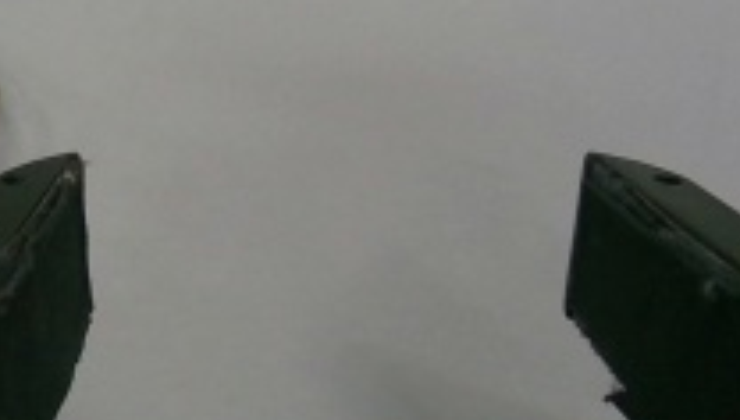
Along the camera's viewing axis, pixel [265, 222] is 16cm out.
Looking at pixel [421, 414] and pixel [414, 23], the one further back is pixel [414, 23].
The depth of pixel [261, 37] is 19cm.
Between pixel [610, 396] and pixel [723, 226], the one lying at greater depth is pixel [610, 396].
The depth of pixel [670, 48] is 18cm.
Measured point to point, pixel [610, 396] and pixel [421, 414] are 3cm apart.
